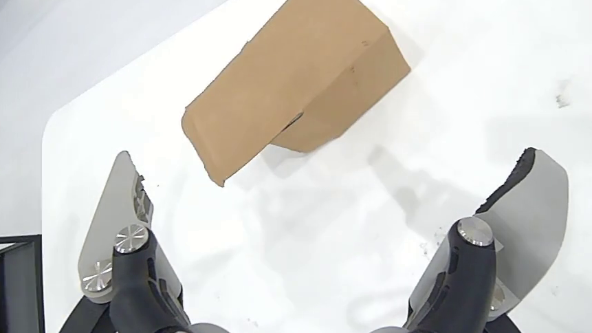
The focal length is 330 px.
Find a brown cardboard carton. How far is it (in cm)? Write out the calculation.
Position in the image: (322, 58)
Edge pixels: (211, 179), (370, 12)
Span in pixels = √((370 - 211)² + (179 - 12)²) = 231 px
Real span ≈ 16.8 cm
Distance from the camera = focal length · real span / span in pixels = 330 · 16.8 / 231 = 24.0 cm
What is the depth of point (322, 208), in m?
0.298
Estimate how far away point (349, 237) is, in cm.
28.3
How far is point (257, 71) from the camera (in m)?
0.253
